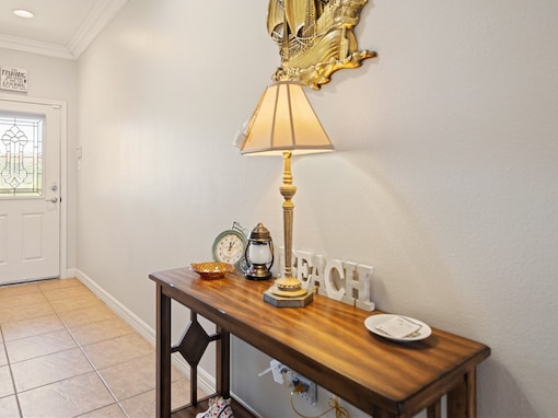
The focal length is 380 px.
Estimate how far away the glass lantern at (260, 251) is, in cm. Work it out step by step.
Edges: (258, 222), (258, 280)
True span ~ 22.2 cm
Span in the image = 280 - 222 = 58 px
Depth = focal length * true span / span in the image = 380 * 22.2 / 58 = 145.4 cm
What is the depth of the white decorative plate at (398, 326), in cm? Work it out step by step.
Edges: (364, 322), (431, 333)
True span ~ 17.7 cm
Span in the image = sqrt((431 - 364)**2 + (333 - 322)**2) = 68 px
Depth = focal length * true span / span in the image = 380 * 17.7 / 68 = 98.9 cm
